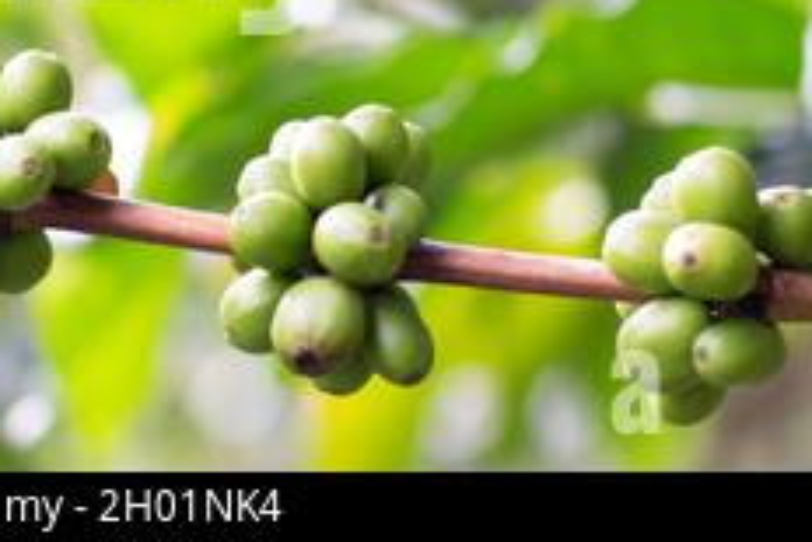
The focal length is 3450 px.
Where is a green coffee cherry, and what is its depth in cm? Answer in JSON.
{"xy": [320, 326], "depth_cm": 45.6}
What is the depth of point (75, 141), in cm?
46.7
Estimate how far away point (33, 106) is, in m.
0.480
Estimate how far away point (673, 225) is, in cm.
46.4
